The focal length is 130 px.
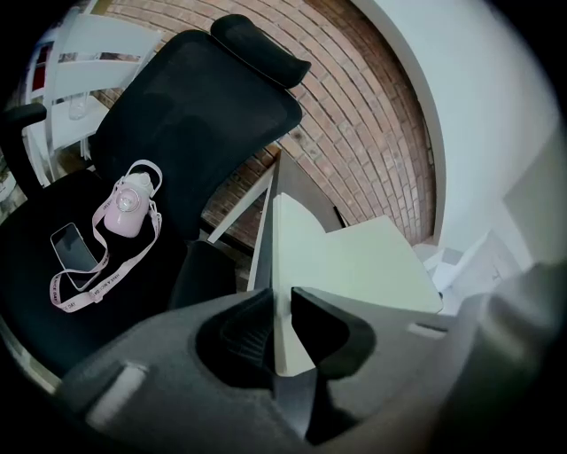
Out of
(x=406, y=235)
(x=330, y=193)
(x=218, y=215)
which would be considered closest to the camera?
(x=330, y=193)

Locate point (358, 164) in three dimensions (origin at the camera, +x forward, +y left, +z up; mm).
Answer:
(578, -375, 303)

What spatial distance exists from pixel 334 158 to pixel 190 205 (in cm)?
60.9

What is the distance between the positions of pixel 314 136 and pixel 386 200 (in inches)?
23.81

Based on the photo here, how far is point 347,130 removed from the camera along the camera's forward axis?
47.8 centimetres

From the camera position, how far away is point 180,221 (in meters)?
0.325

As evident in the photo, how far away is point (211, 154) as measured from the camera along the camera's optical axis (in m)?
0.298

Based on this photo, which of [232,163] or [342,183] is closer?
[232,163]

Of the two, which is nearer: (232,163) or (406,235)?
(232,163)

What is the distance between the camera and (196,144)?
0.908 ft

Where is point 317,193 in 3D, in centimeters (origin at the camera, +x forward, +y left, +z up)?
(54.1, -14.6, 13.3)

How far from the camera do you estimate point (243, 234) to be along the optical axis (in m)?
0.899

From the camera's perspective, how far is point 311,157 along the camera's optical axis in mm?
568

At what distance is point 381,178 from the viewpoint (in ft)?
2.034

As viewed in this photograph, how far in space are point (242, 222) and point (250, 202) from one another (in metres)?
0.202

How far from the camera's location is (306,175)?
0.602 m

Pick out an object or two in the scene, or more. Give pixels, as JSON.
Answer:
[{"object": "pale sheet", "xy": [354, 265]}]

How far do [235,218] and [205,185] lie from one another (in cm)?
43.8
